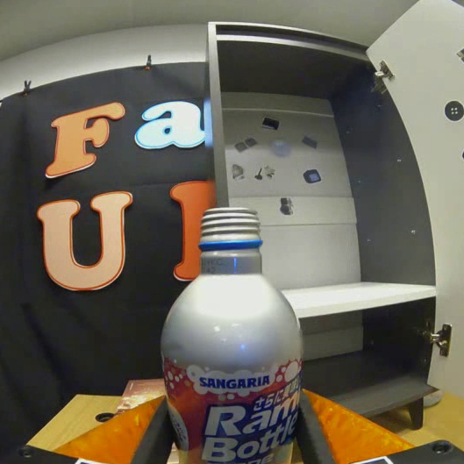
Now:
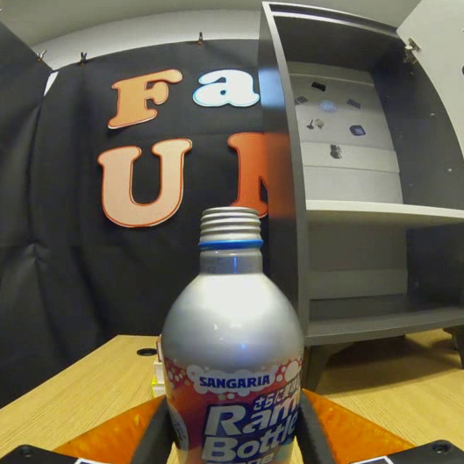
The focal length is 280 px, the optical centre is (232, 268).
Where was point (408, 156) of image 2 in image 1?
[367, 206]
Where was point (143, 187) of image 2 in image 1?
[84, 247]
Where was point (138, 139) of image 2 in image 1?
[76, 190]
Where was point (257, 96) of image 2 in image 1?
[203, 135]
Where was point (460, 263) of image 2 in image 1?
[416, 334]
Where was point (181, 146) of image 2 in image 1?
[120, 201]
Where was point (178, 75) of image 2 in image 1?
[121, 110]
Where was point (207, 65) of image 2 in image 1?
[153, 96]
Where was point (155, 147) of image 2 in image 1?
[94, 202]
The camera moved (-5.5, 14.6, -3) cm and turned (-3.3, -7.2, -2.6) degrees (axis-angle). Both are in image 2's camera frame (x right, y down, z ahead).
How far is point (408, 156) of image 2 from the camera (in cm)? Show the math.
In image 1: (367, 206)
Lens distortion: too large to triangulate
Depth ≈ 56.7 cm
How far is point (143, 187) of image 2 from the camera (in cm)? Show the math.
In image 1: (84, 247)
Lens distortion: too large to triangulate
Depth ≈ 79.0 cm
